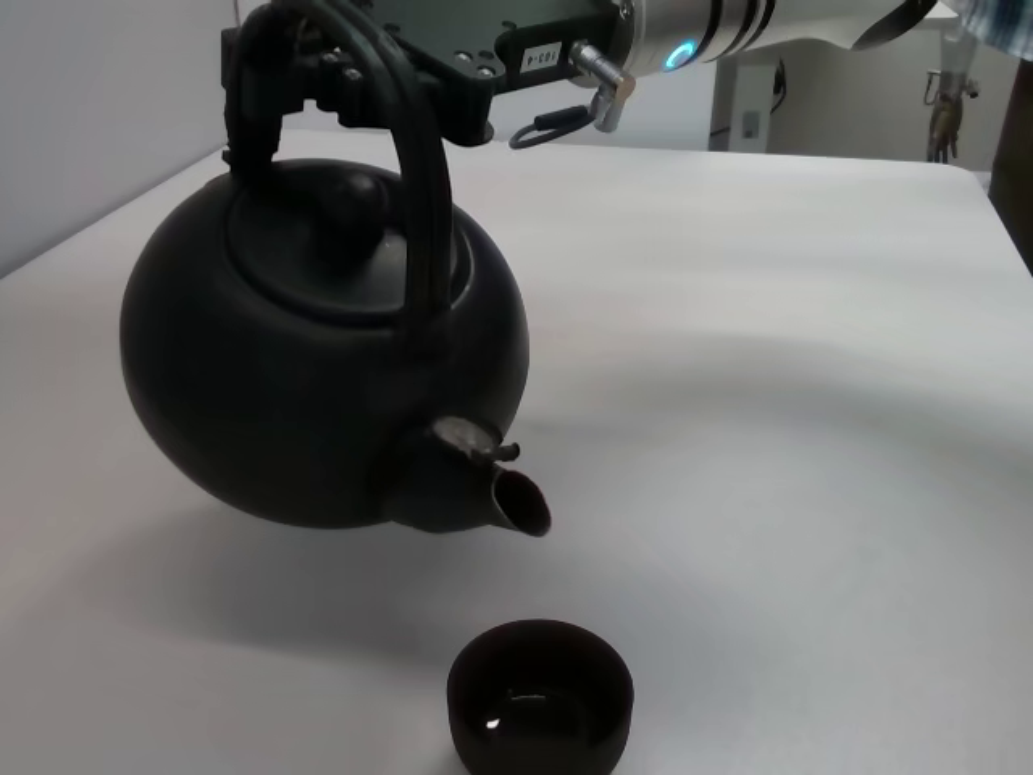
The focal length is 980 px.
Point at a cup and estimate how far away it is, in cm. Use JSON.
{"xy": [541, 699], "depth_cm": 29.9}
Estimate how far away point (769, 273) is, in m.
0.590
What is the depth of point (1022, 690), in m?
0.309
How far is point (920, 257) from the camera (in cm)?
60.6
